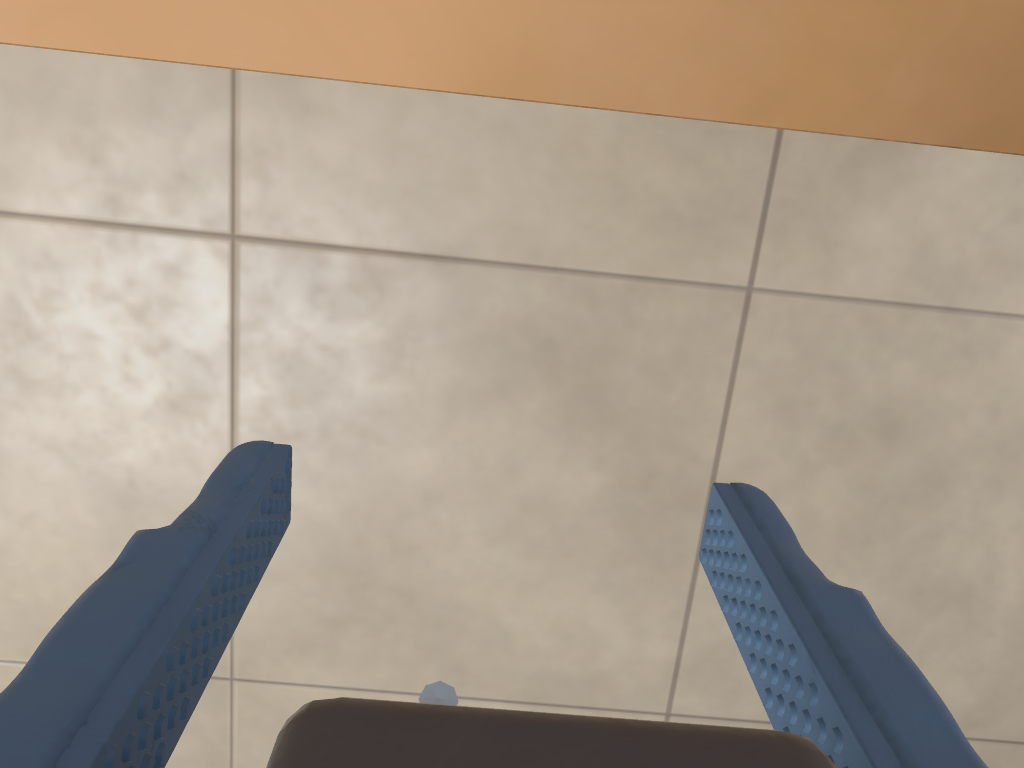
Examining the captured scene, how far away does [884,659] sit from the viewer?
0.112 meters

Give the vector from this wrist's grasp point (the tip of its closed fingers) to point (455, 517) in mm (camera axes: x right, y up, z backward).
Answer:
(-70, -147, -920)

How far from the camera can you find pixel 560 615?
3.718ft

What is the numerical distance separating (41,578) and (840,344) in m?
1.051

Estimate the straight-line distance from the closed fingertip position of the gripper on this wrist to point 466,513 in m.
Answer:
0.931

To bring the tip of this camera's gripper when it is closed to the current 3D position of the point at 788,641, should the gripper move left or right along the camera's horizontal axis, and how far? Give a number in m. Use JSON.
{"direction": "right", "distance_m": 0.041}

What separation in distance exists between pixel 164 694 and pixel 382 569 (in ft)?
3.404

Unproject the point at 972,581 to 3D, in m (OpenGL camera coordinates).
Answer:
(0.605, -0.260, -1.123)

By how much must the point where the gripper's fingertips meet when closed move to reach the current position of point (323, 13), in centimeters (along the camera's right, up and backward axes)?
(-3.5, 9.6, 0.0)

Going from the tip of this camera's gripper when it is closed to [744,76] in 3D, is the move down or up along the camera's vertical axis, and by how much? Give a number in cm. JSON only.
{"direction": "up", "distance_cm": 8.5}

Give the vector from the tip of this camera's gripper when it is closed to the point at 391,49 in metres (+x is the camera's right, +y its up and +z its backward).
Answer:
(-0.022, 0.089, -0.003)

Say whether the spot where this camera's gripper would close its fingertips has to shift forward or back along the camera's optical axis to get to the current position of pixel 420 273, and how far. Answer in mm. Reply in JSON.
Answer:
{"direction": "forward", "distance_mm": 823}

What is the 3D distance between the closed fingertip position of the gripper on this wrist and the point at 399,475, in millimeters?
917

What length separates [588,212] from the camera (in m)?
0.970

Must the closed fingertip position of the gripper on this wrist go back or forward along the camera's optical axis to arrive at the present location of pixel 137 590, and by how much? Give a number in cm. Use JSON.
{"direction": "back", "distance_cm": 5.7}

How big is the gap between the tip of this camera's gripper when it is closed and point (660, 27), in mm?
99

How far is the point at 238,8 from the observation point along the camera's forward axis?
16.7 centimetres

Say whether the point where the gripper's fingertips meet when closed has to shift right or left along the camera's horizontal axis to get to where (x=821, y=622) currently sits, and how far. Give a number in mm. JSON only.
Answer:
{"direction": "right", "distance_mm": 46}

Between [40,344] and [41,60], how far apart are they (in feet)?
1.049

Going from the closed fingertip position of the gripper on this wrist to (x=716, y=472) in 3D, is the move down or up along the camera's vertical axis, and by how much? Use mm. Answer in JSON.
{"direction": "down", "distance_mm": 88}
